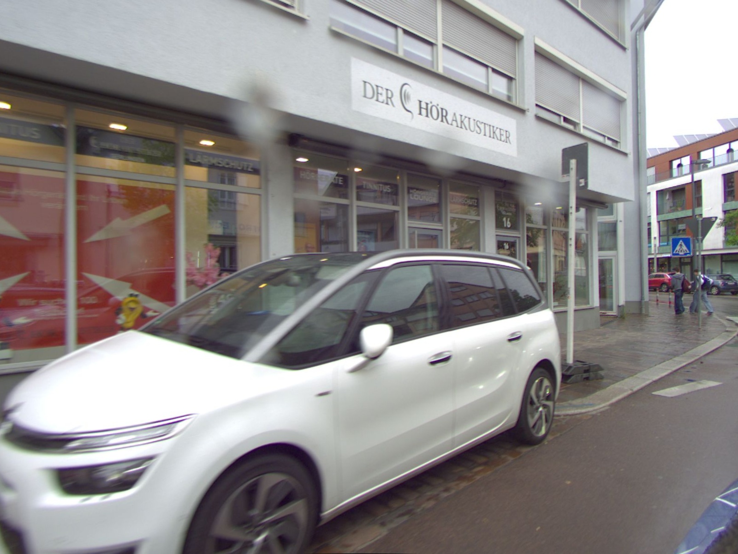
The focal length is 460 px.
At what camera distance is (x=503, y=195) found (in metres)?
11.5

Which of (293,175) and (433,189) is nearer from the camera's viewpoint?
(293,175)

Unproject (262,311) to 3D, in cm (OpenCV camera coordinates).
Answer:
(-78, 24, 333)

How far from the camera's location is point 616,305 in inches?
651

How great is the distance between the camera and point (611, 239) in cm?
1902

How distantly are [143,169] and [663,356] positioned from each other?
9093 mm

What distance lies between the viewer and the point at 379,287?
9.21ft

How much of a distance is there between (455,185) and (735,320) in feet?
38.2

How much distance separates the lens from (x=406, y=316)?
342cm

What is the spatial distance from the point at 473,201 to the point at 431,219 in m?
1.43

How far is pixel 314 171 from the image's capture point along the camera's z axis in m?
8.18

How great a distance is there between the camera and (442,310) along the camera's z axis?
317 centimetres

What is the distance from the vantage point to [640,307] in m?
18.5

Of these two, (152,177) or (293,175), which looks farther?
(293,175)

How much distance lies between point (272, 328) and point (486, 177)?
20.9 ft

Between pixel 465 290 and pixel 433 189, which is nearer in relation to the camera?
pixel 465 290

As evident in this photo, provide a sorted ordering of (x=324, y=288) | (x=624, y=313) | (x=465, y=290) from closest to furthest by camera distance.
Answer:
1. (x=324, y=288)
2. (x=465, y=290)
3. (x=624, y=313)

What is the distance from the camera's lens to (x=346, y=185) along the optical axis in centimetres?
739

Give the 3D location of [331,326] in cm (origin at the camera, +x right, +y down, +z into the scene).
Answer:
(-34, 43, 411)

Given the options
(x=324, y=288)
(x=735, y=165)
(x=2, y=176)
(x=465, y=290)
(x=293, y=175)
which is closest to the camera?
(x=324, y=288)

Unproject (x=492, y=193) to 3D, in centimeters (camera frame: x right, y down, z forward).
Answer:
(262, -170, 975)

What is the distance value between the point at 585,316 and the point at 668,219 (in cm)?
3953

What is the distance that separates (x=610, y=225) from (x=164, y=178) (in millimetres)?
18449
